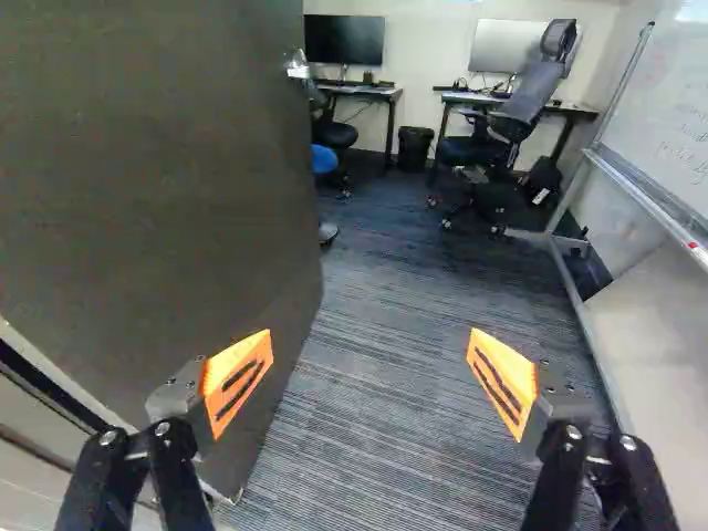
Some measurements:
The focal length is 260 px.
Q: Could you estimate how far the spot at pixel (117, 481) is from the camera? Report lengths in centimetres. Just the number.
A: 9.4
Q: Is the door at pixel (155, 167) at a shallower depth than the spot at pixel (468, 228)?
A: yes
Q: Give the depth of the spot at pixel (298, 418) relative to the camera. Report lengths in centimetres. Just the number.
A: 96.3
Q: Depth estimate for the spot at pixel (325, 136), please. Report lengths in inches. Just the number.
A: 77.9
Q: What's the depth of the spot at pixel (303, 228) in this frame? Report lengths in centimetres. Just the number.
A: 98.0
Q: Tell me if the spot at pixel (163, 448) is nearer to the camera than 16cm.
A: yes
